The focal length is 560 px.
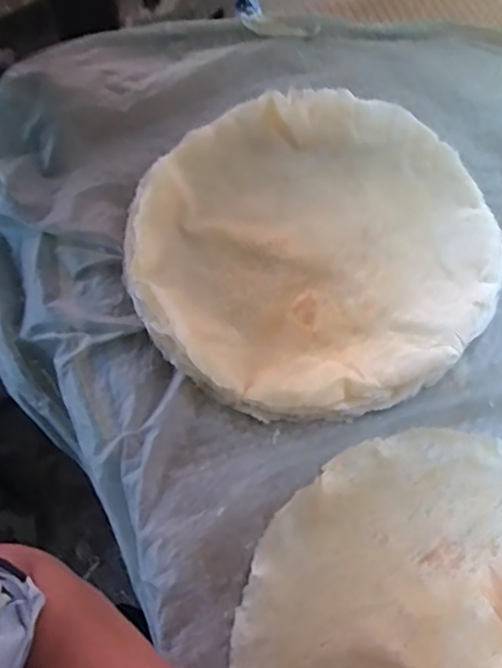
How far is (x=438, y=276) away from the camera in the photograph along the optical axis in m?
0.526

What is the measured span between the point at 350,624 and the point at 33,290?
43.7 centimetres

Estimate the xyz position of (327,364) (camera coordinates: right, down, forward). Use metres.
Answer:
(0.068, 0.028, 0.500)

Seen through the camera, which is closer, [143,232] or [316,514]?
[316,514]

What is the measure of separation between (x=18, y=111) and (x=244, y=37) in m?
0.299

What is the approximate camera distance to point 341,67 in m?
0.708

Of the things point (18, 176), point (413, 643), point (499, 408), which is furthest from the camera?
point (18, 176)

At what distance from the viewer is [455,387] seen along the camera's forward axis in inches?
19.88

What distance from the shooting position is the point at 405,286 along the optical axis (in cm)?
52.6

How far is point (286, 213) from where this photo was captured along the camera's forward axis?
1.913 ft

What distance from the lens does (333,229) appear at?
1.866 ft

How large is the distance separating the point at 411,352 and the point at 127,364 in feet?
0.853

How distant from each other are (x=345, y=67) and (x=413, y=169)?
0.673ft

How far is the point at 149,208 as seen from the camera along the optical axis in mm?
557

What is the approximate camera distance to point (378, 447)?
1.574 feet

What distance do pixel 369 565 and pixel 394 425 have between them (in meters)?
0.117

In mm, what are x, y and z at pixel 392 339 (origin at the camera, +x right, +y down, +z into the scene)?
(127, 5, 504)

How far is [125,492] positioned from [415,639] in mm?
255

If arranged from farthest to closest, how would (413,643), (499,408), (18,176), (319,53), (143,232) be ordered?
1. (319,53)
2. (18,176)
3. (143,232)
4. (499,408)
5. (413,643)

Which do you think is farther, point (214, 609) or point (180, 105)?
point (180, 105)

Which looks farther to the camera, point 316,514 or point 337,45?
point 337,45

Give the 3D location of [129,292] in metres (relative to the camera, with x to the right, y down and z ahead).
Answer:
(-0.120, -0.041, 0.553)

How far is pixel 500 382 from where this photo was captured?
0.503 m
